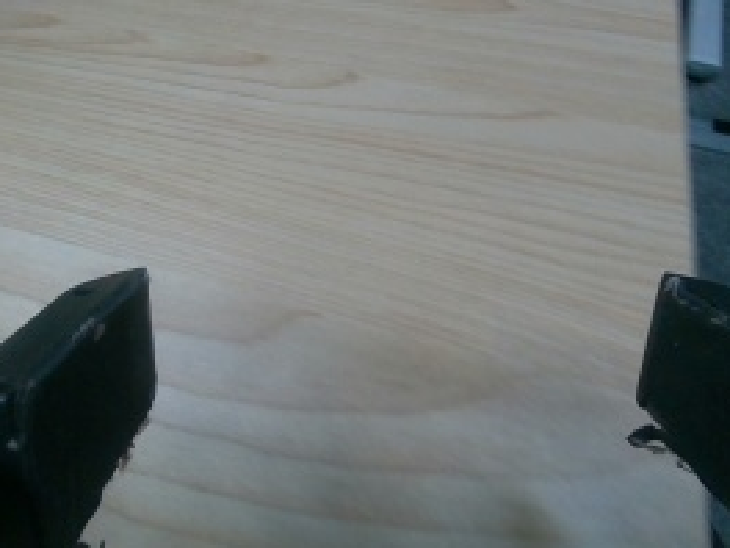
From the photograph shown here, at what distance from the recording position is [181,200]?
16.8 cm

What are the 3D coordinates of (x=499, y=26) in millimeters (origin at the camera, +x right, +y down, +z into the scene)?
(51, -94, 232)

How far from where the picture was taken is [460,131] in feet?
0.632

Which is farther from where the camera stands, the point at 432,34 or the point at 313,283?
the point at 432,34

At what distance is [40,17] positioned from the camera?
0.730ft

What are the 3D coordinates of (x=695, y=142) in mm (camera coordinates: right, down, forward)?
(604, -241, 1126)

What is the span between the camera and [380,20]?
0.754 feet

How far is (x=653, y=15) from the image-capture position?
241mm

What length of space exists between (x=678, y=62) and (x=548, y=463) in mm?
168

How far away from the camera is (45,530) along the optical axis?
0.064 metres

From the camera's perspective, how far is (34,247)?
15.6 centimetres

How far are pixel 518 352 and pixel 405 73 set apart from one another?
4.43 inches

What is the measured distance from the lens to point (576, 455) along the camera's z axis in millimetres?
130

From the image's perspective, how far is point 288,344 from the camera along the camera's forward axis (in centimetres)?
14.2

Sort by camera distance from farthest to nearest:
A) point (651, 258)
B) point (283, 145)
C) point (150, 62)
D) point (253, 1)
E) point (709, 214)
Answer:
point (709, 214), point (253, 1), point (150, 62), point (283, 145), point (651, 258)

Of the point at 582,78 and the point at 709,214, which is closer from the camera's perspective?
the point at 582,78

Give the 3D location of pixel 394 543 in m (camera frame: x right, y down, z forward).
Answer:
(0.006, 0.052, 0.117)

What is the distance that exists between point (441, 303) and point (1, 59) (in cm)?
17.7

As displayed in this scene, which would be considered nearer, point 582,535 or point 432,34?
point 582,535

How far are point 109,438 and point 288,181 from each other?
10.9 cm

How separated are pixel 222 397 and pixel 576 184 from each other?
0.119 meters

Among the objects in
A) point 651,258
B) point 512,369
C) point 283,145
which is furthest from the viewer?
point 283,145

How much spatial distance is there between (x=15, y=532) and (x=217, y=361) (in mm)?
76
